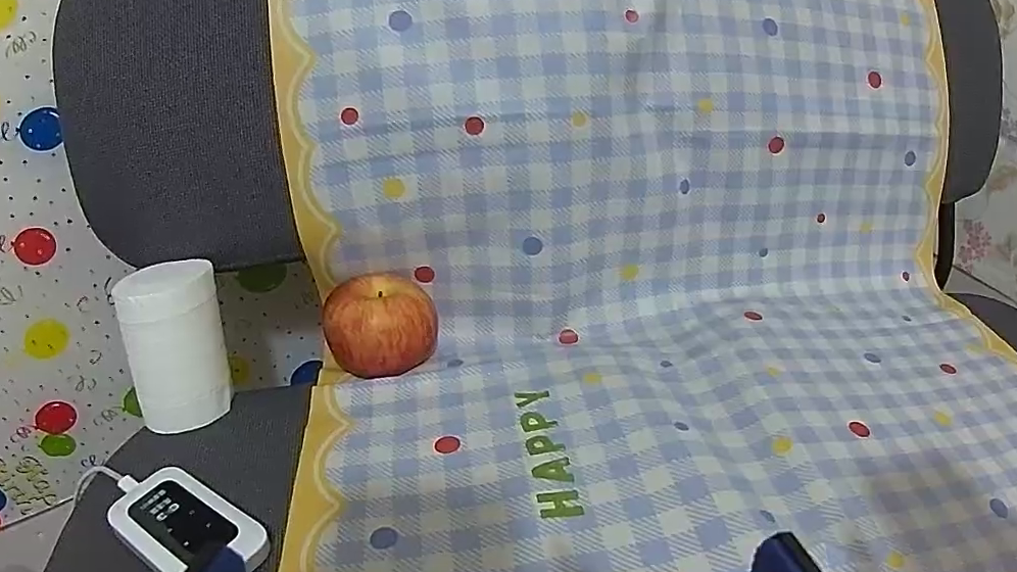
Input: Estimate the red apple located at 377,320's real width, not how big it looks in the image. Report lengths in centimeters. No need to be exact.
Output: 8 centimeters.
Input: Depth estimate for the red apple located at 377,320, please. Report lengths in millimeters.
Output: 418 millimeters.
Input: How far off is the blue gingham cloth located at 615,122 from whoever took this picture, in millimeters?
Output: 409 millimeters.
